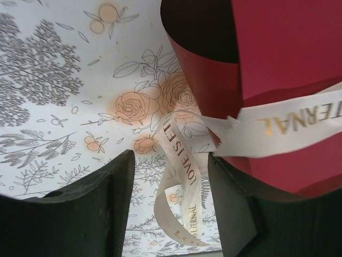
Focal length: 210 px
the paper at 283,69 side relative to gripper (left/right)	right
